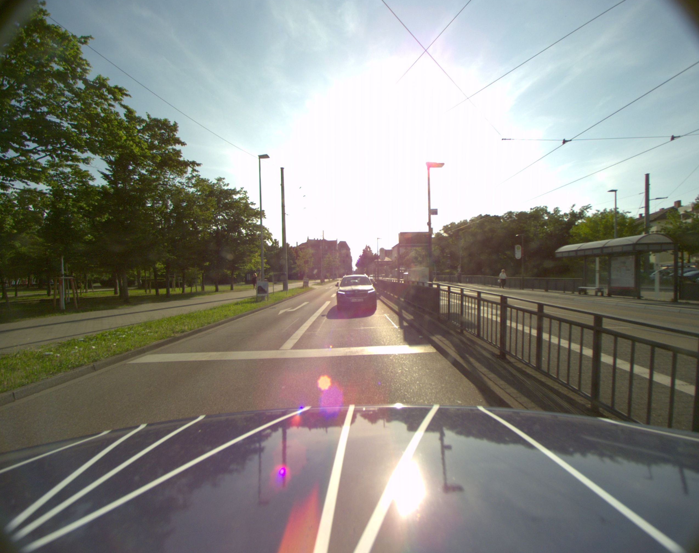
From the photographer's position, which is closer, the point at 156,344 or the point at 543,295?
the point at 156,344

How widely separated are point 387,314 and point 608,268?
522 inches

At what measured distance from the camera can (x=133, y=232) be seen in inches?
553

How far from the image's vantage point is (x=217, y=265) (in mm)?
22228

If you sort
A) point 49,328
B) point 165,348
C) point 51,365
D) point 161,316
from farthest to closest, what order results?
point 161,316, point 49,328, point 165,348, point 51,365

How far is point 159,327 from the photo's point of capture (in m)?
7.67

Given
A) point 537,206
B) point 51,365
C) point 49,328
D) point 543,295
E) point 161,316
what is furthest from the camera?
point 537,206

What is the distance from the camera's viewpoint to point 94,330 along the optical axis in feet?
24.6

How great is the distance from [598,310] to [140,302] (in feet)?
76.8

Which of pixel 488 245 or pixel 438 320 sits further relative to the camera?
pixel 488 245

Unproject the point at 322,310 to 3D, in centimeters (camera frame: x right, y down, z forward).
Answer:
(-132, 164, 1210)

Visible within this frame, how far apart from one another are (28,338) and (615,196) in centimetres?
3716

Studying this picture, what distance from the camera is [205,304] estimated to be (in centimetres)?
1376

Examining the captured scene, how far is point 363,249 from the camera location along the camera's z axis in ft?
134

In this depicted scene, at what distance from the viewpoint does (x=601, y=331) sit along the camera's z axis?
6638 millimetres

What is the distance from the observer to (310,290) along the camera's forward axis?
25970mm

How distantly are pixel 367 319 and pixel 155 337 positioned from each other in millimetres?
6314

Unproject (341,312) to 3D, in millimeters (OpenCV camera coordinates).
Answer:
(-340, 1550, 10799)

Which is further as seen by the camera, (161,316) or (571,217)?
(571,217)

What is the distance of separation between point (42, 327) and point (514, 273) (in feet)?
172

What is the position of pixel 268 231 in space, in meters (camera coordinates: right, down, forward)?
(-8.21, -4.53, 25.36)

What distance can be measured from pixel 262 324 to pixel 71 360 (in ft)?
15.2

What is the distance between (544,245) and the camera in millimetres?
37923
